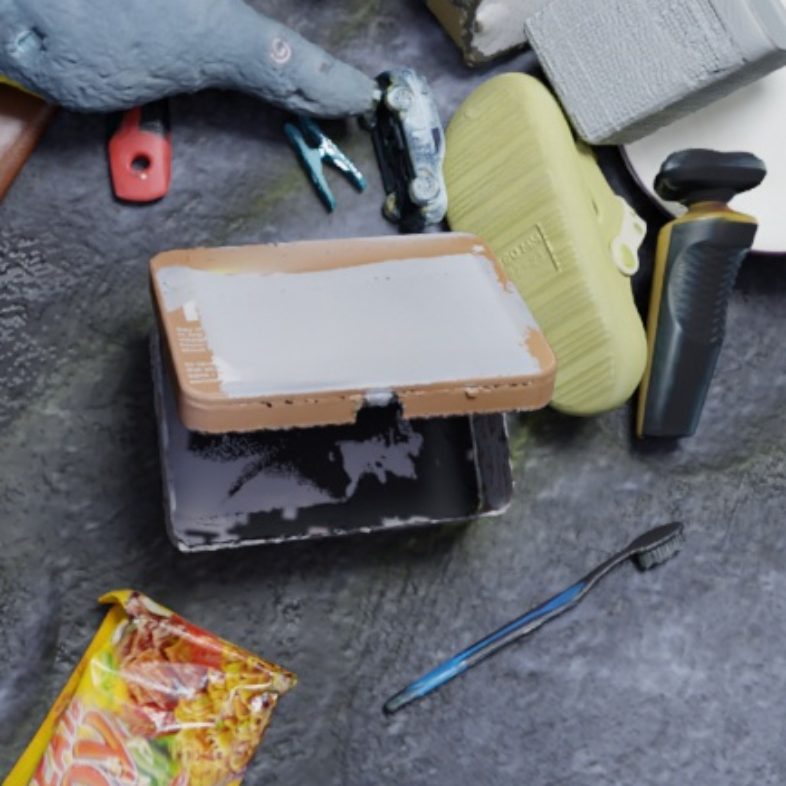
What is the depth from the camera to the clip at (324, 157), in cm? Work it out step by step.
Edges: (284, 120), (334, 209)
Real size across the line of sight ≈ 5.7 cm
Size in pixels = √((334 - 284)² + (209 - 120)²) = 102 px
Focal length ≈ 1660 px
Distance from the camera = focal length · real size / size in pixels = 1660 · 5.7 / 102 = 92.8 cm
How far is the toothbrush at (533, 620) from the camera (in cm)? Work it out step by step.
Edges: (383, 709), (684, 529)
Real size across the line of sight ≈ 18.6 cm
Size in pixels = √((684 - 383)² + (709 - 529)²) = 351 px
Distance from the camera = focal length · real size / size in pixels = 1660 · 18.6 / 351 = 88.0 cm
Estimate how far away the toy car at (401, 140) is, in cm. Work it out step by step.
Edges: (392, 70), (424, 232)
Real size across the line of sight ≈ 9.1 cm
Size in pixels = √((424 - 392)² + (232 - 70)²) = 165 px
Distance from the camera = focal length · real size / size in pixels = 1660 · 9.1 / 165 = 91.6 cm
